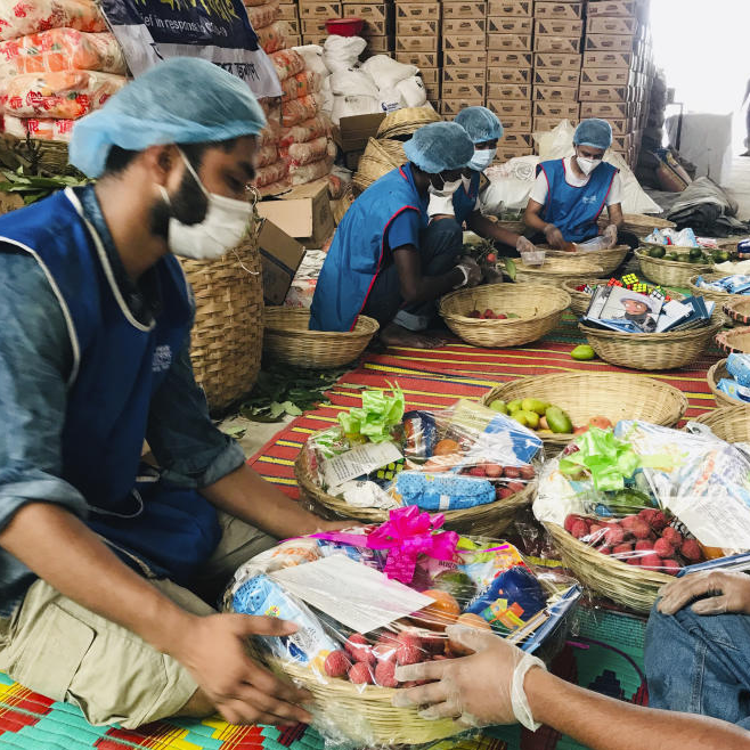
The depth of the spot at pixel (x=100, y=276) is 46.2 inches.
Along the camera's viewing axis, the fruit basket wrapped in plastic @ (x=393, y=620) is 46.4 inches out.
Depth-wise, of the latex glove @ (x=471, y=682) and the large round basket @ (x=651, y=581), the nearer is the latex glove.
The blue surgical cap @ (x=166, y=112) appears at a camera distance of 44.0 inches.
